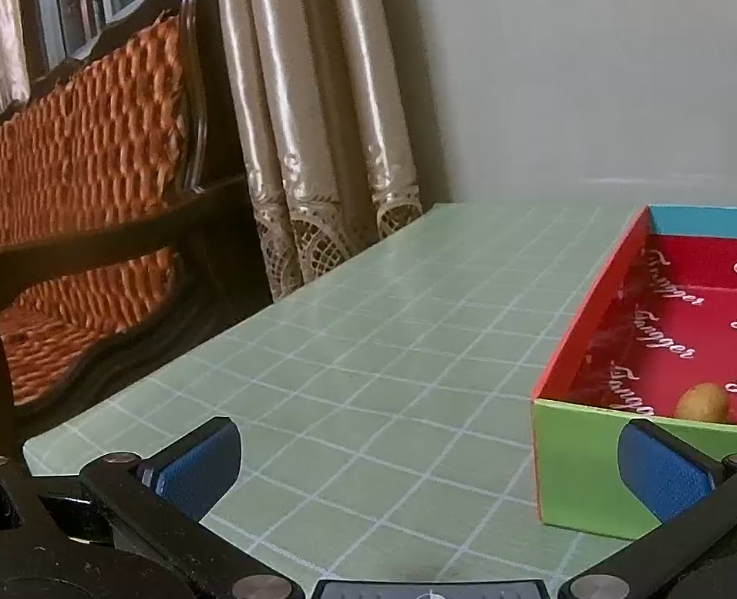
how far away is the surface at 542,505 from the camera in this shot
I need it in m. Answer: 0.195
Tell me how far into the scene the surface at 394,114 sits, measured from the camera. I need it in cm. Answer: 68.3
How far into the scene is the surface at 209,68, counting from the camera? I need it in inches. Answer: 29.7
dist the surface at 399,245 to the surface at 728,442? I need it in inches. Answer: 17.3
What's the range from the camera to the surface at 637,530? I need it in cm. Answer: 17.4
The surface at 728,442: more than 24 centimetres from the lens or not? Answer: nope
